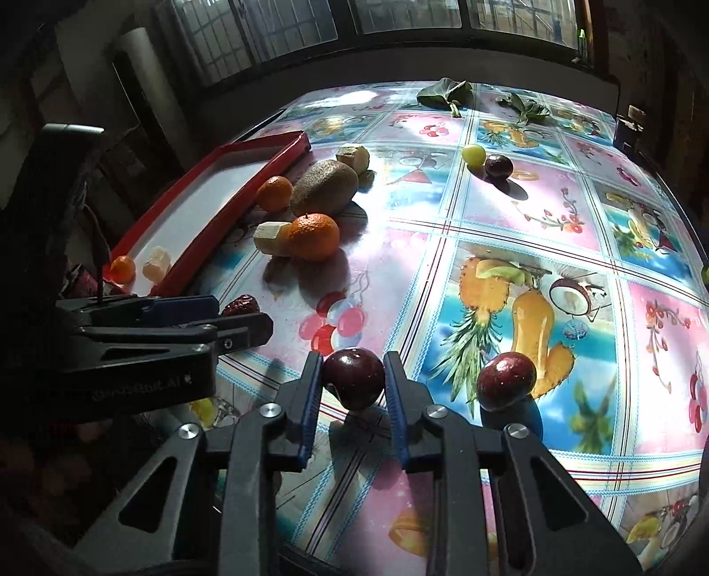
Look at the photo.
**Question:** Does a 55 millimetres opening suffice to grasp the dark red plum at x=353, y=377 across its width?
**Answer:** Yes.

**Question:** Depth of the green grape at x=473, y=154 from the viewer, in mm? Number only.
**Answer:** 221

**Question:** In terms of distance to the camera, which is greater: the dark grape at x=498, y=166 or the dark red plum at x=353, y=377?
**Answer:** dark grape

